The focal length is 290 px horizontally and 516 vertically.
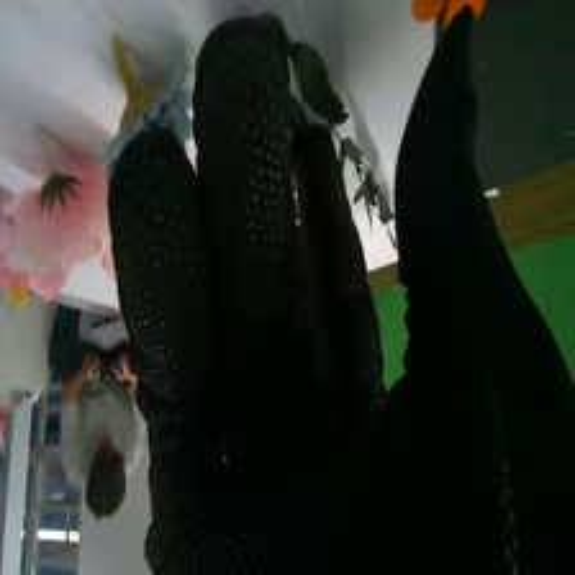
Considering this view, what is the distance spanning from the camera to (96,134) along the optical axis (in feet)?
0.419

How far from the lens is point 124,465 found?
6.021 feet

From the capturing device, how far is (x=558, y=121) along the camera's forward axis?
0.157 m

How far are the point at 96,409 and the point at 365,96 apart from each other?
6.970 feet

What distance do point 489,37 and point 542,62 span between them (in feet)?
0.113

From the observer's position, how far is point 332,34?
0.106 m

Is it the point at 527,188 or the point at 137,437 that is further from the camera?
the point at 137,437

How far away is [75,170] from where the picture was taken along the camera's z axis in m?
0.136

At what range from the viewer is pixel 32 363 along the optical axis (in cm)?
165.9

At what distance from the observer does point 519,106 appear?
0.475 ft

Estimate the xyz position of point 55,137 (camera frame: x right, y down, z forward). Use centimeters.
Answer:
(-10.4, -3.7, 12.7)

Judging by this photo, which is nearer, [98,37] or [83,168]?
[98,37]

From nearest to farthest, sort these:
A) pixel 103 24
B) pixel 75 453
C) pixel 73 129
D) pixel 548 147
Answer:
pixel 103 24 < pixel 73 129 < pixel 548 147 < pixel 75 453

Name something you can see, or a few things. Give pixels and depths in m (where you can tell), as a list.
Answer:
- pink flower [57,211]: 0.127 m
- pale blue flower [157,114]: 0.096 m
- leafy green stem [365,178]

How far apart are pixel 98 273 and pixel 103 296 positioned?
39mm

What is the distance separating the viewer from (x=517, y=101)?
5.58 inches

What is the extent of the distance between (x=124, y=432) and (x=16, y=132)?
2.052 meters

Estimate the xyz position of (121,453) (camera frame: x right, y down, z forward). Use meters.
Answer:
(-1.068, 0.598, 1.827)
